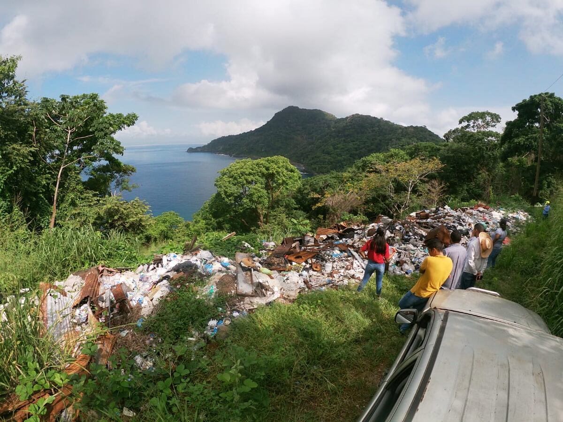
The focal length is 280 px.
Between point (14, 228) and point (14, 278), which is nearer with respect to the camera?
point (14, 278)

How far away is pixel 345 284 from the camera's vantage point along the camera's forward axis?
546 centimetres

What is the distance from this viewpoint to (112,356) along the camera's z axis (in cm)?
311

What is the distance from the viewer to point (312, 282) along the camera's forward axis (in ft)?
18.3

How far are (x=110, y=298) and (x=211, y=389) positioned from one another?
2460mm

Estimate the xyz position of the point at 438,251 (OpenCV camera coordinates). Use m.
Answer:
(1.88, 0.48, 3.33)

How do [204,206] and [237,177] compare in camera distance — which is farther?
[204,206]

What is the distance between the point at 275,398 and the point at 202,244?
4.90 m

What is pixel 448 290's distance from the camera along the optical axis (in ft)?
9.73

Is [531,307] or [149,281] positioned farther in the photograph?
[149,281]

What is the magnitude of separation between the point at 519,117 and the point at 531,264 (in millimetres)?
20180

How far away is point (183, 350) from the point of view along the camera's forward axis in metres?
2.99

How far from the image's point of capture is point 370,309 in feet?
13.9

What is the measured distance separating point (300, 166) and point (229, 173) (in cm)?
4945

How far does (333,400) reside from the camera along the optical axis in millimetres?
2838

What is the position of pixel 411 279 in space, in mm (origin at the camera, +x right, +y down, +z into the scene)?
(2570, 1362, 5504)

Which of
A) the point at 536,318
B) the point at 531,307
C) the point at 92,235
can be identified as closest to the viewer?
the point at 536,318

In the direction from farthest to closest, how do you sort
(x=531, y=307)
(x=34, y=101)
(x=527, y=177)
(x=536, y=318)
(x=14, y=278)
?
1. (x=527, y=177)
2. (x=34, y=101)
3. (x=14, y=278)
4. (x=531, y=307)
5. (x=536, y=318)

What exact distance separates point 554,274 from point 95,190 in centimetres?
2128

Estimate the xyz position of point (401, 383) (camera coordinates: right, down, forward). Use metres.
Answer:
(0.80, 1.16, 1.86)

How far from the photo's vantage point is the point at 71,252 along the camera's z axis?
5.89 m

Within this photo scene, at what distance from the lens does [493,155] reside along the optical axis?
22266 millimetres

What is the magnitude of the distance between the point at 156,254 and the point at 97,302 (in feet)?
7.61
